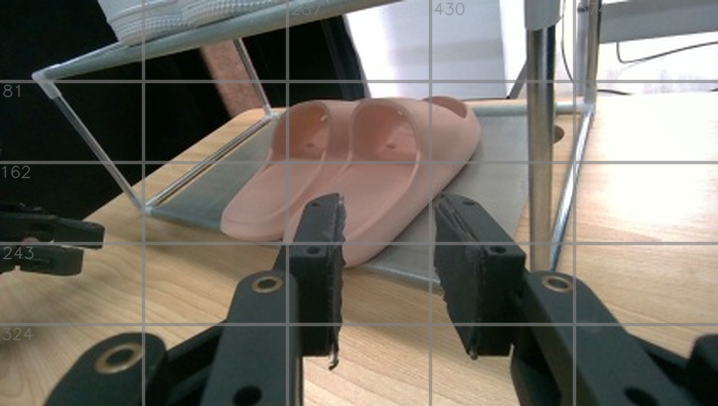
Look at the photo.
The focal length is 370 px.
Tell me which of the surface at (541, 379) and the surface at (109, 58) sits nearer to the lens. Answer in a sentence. The nearer one is the surface at (541, 379).
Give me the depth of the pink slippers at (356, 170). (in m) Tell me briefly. Roughly 0.347 meters from the viewpoint.
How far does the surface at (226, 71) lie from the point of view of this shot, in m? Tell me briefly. Close to 1.503 meters.
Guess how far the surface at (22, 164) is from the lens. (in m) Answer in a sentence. The depth is 1.027 meters.
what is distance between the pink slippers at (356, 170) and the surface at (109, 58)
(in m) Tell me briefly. roughly 0.218 meters
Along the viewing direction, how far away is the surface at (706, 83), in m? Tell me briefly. Around 1.436 meters.
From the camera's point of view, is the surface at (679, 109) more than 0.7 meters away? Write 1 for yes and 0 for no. 0
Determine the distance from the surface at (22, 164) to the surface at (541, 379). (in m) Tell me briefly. roughly 1.375 meters
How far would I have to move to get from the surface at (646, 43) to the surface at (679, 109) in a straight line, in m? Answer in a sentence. I'd say 2.019 meters.
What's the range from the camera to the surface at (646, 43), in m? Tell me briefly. 1.832 meters or so.
